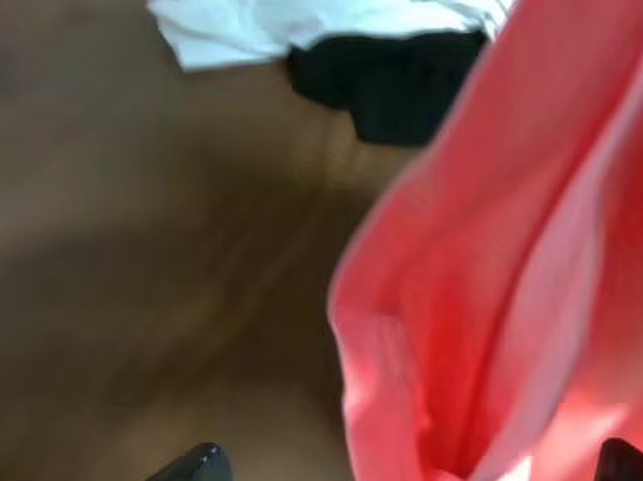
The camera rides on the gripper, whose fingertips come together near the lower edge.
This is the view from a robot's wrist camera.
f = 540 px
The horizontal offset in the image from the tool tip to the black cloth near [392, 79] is 0.9 centimetres left.
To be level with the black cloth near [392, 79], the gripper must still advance 39.4 centimetres.
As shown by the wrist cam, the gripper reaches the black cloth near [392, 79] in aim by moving up.
